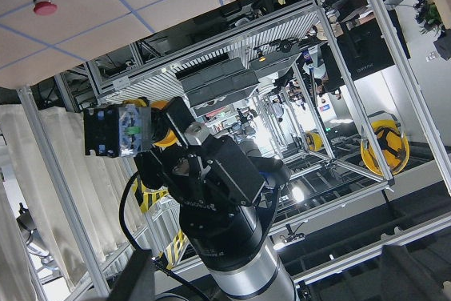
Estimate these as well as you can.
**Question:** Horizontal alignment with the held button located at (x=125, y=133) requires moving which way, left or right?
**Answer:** I'm going with left.

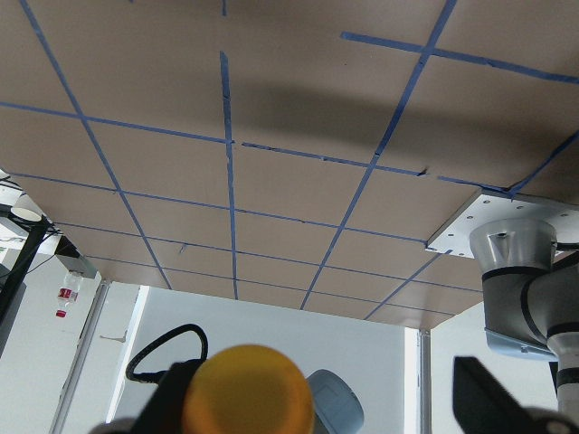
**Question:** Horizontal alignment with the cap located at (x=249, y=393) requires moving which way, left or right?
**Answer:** I'm going with left.

